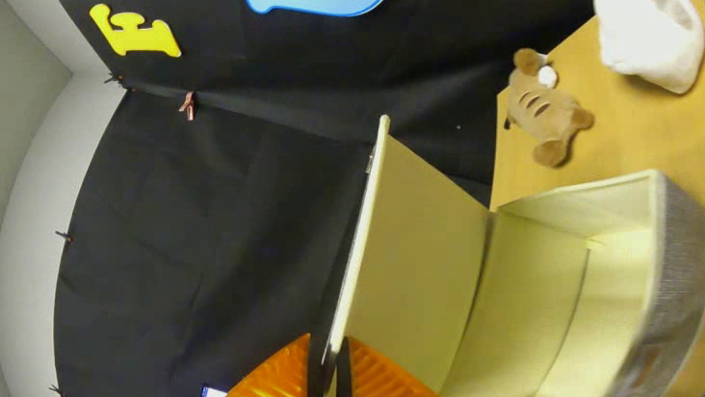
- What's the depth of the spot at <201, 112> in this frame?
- around 43.5 in
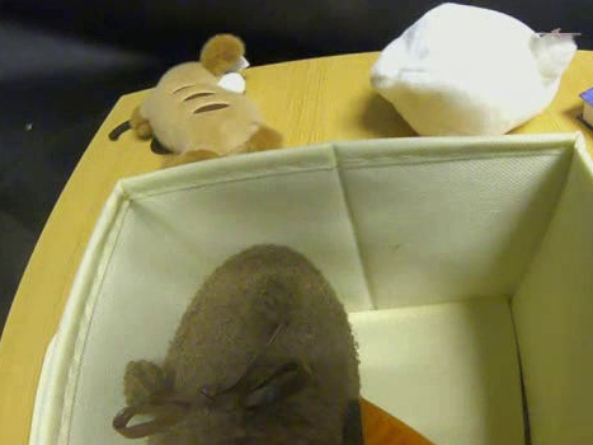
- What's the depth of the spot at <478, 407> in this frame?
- around 8.1 in
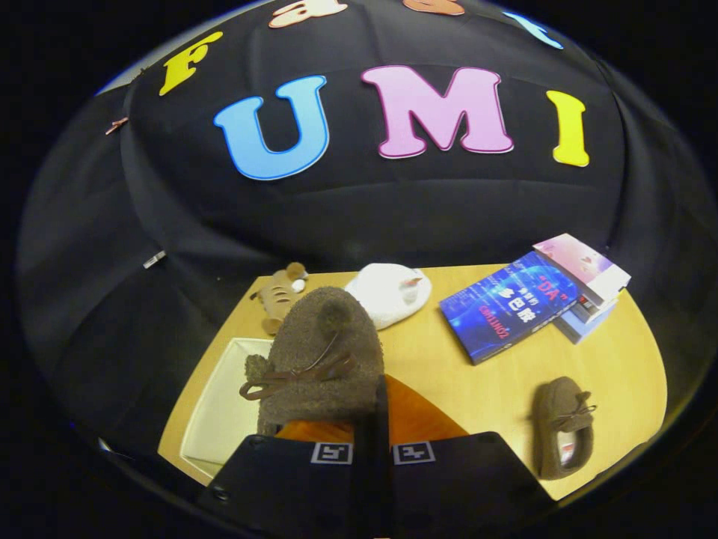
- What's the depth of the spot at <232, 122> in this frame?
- around 19.6 in
